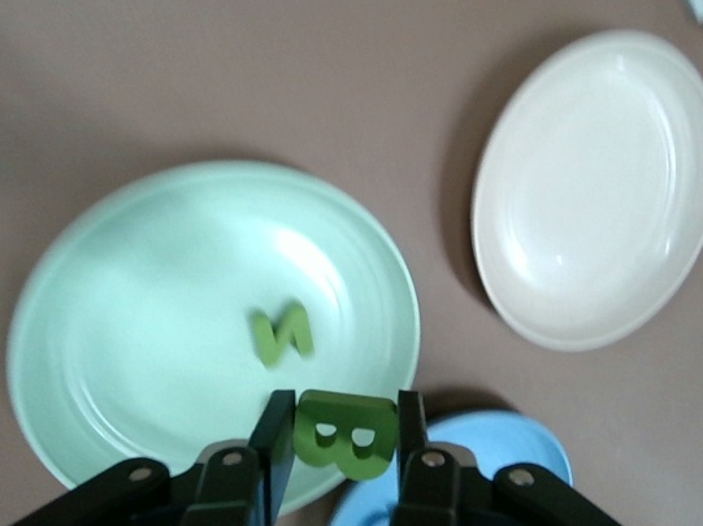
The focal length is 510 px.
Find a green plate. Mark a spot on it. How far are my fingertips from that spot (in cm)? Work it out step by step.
Where the fingertips would meet: at (345, 434), depth ≈ 16.4 cm
Green plate: at (115, 265), depth ≈ 23.8 cm
Forward = object depth - fingertip depth = 23.8 - 16.4 = 7.4 cm
Right of the fingertips ≈ -11.4 cm
Down from the fingertips ≈ -5.2 cm
Distance = √(forward² + right² + down²) = √(7.4² + (-11.4)² + (-5.2)²) = 14.6 cm
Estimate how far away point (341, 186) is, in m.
0.28
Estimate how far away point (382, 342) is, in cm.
29.8
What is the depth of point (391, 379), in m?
0.30
